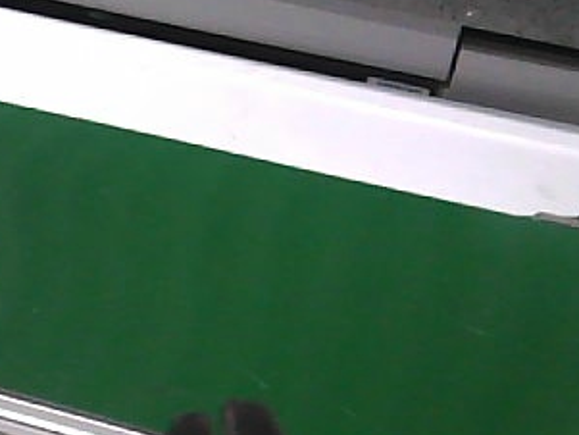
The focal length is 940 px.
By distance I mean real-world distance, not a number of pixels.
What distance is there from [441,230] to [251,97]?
21.1 cm

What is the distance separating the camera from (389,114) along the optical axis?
22.20 inches

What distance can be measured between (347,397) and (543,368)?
0.233ft

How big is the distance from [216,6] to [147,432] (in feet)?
1.134

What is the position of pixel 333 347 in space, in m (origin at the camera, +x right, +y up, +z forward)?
(0.015, -0.045, 0.331)

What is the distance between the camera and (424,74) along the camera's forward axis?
0.583 meters

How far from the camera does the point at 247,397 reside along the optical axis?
311 millimetres

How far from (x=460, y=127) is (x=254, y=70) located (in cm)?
12.9

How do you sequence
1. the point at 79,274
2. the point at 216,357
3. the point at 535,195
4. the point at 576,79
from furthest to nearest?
the point at 576,79, the point at 535,195, the point at 79,274, the point at 216,357

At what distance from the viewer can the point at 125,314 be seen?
1.085 ft

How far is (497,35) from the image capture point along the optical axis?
0.560 meters

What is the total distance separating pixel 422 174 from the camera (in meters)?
0.525

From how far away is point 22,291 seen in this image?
333mm

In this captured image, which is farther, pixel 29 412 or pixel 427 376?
pixel 427 376

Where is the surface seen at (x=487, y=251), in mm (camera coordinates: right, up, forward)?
(77, -13, 377)

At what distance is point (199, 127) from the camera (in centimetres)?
53.5

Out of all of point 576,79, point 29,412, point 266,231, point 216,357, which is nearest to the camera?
point 29,412

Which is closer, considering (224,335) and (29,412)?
(29,412)

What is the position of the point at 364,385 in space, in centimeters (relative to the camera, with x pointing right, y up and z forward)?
(2.5, -5.6, 32.1)

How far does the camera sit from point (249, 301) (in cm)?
34.3

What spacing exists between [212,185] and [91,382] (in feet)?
0.363

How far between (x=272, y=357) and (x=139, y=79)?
0.285 meters

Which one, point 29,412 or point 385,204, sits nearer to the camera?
point 29,412
